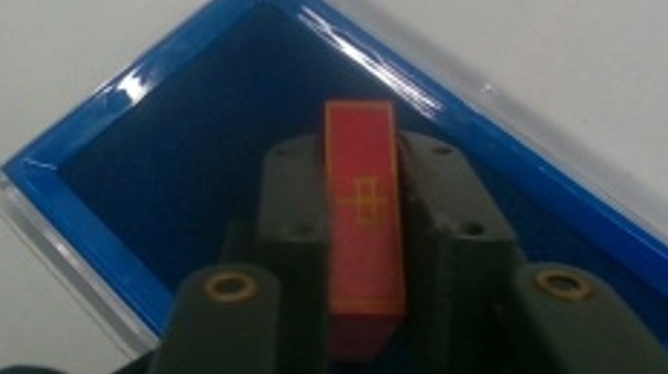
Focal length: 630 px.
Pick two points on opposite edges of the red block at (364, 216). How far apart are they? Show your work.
Real size ≈ 4.5 cm
Edges: (363, 101), (367, 357)
Size in pixels = √((367 - 363)² + (357 - 101)²) = 256 px
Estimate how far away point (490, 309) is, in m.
0.074
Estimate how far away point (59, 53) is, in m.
0.170
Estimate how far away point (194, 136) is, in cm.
14.0
